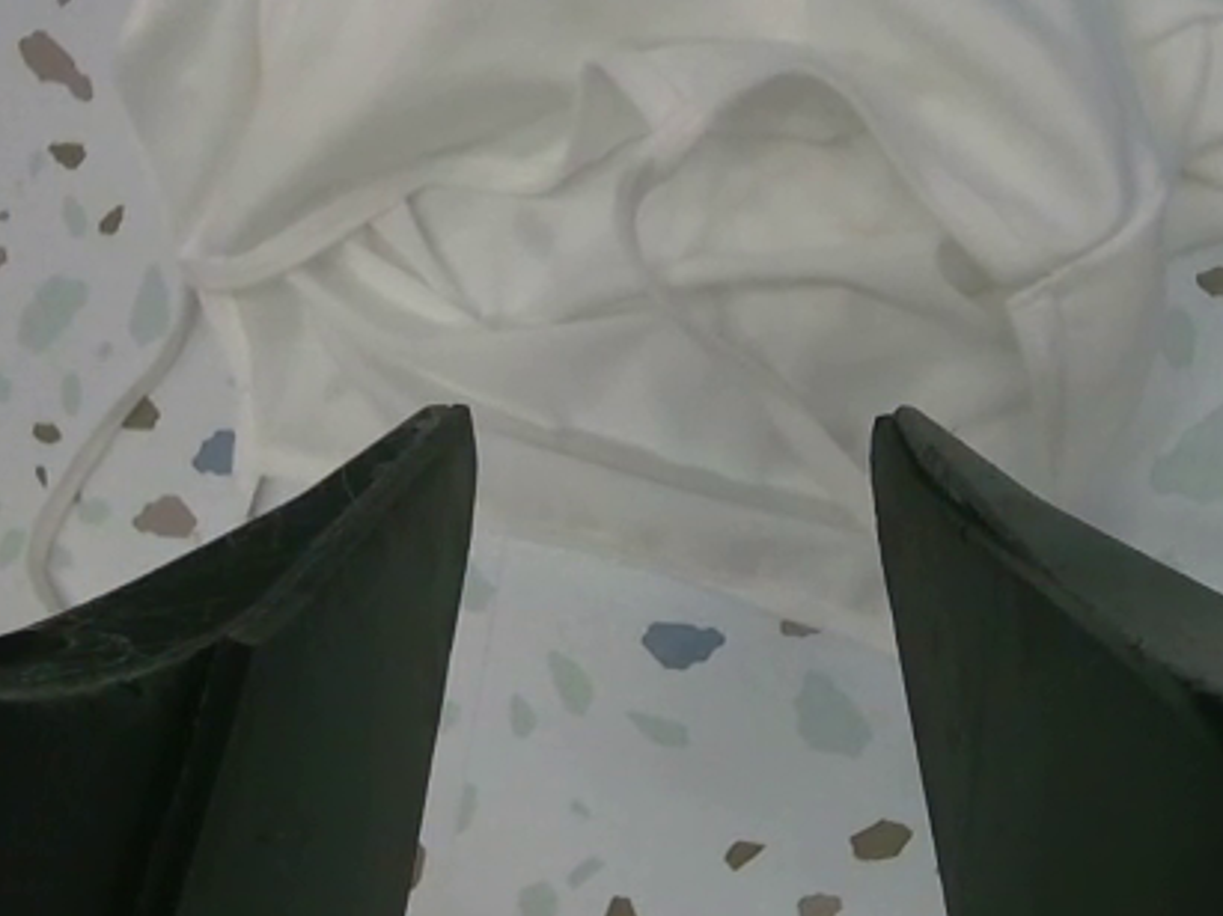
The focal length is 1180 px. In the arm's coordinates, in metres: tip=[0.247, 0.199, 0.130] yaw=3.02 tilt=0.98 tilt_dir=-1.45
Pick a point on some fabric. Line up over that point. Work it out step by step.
Fabric: pixel (685, 129)
Where the gripper would land: (851, 406)
Gap right in the picture ~ -0.021 m
Gap up in the picture ~ 0.054 m
Picture right, in the arm's axes = (cos(yaw), sin(yaw)) = (cos(3.02), sin(3.02)) = (-0.993, 0.121)
Picture up, in the arm's axes = (-sin(yaw), cos(yaw)) = (-0.121, -0.993)
Move = gap right * picture right + gap up * picture up = -0.021 * (-0.993, 0.121) + 0.054 * (-0.121, -0.993) = (0.014, -0.056) m
Goal = tip + move = (0.247, 0.199) + (0.014, -0.056) = (0.261, 0.143) m
Length of the move = sqrt(0.014**2 + (-0.056)**2) = 0.058 m
Lined up already (within 0.02 m)? 0.058 >= 0.02, so no
